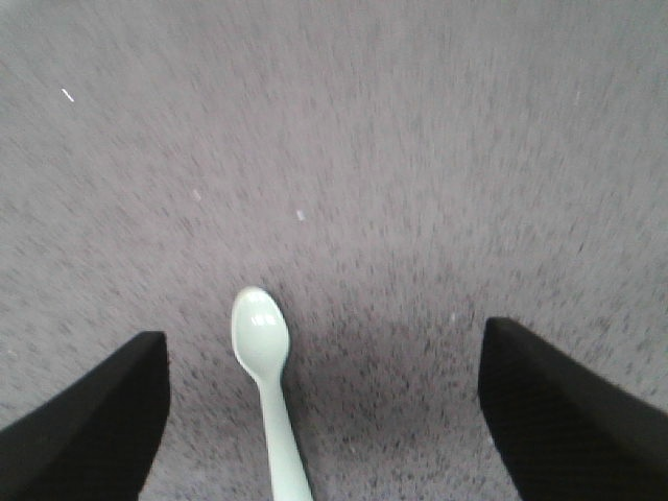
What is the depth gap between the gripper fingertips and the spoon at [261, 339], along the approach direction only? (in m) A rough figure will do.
Something like 0.17 meters.
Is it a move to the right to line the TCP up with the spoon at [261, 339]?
No.
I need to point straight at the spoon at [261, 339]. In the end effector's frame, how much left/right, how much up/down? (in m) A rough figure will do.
You'd move 0.03 meters left and 0.10 meters down.
